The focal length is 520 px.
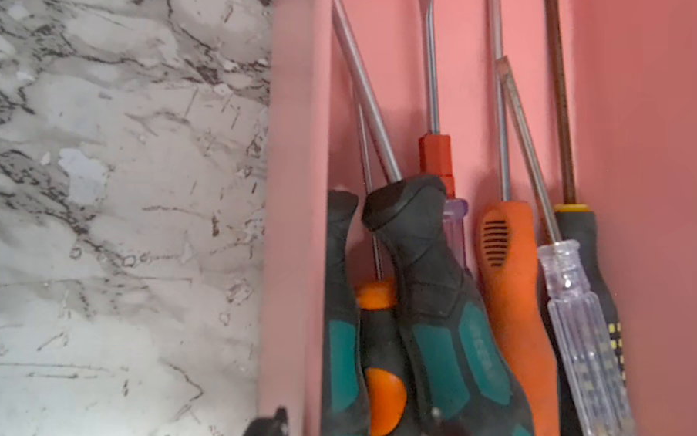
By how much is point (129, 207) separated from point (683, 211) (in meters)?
0.186

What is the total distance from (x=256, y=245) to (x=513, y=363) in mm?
93

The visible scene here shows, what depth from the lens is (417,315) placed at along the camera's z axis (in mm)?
159

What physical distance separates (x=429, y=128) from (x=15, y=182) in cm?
13.6

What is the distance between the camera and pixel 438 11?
195mm

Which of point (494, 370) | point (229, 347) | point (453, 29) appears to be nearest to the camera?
point (494, 370)

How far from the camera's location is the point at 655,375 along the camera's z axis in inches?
7.52

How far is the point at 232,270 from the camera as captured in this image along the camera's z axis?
0.585ft

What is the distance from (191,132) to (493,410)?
0.121 metres

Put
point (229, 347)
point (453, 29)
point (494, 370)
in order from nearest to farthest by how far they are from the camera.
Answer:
1. point (494, 370)
2. point (229, 347)
3. point (453, 29)

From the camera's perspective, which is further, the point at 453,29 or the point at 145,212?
the point at 453,29

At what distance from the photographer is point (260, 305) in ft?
0.583

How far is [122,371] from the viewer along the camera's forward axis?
0.167 m

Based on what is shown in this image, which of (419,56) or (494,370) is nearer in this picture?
(494,370)

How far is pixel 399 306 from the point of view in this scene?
165 mm

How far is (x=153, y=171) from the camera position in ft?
0.551

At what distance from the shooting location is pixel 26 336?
157 mm

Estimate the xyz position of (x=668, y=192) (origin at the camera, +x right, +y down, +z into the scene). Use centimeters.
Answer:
(11.5, -0.9, 18.5)

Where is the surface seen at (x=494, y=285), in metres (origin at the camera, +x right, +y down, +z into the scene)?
(0.051, 0.021, 0.184)

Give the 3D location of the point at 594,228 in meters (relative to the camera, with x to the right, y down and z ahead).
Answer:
(0.095, 0.003, 0.201)

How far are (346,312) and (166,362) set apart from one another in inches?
2.39

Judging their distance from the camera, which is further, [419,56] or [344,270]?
[419,56]
